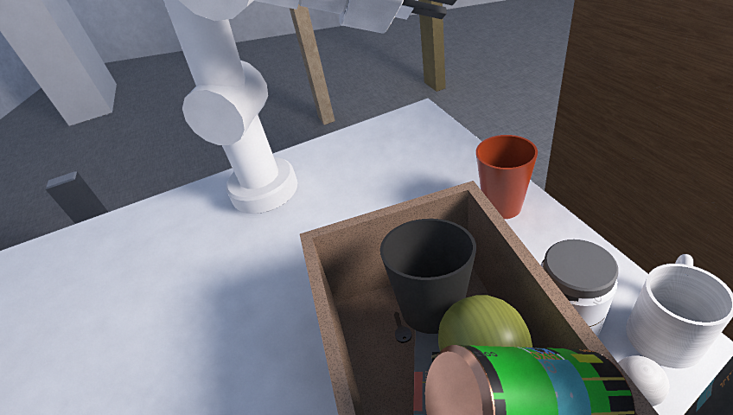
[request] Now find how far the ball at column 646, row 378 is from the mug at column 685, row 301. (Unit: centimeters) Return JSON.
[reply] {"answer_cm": 11.1}
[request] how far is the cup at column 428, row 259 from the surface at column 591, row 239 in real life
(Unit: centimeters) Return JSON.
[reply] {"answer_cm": 24.5}
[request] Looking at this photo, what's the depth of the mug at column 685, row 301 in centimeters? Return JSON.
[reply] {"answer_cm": 42.1}
